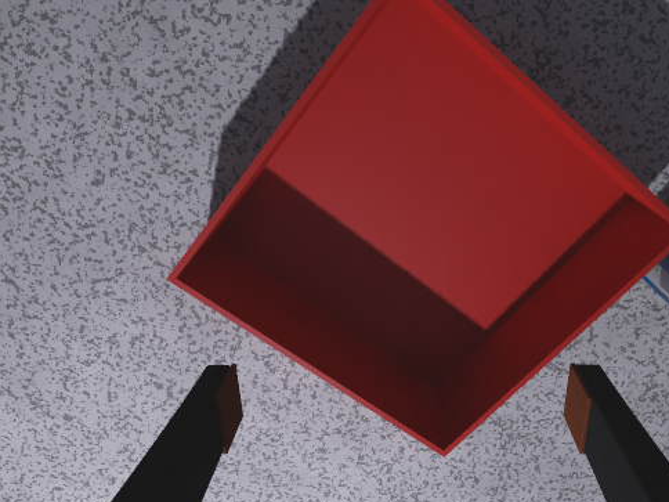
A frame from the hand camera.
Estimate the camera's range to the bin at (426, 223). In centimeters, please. About 32.9 cm.
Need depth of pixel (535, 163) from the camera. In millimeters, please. Around 303 mm.
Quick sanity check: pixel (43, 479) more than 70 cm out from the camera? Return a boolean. false
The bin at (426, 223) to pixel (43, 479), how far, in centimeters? Somewhere around 39.1 cm.
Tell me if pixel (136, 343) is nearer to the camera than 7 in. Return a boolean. false
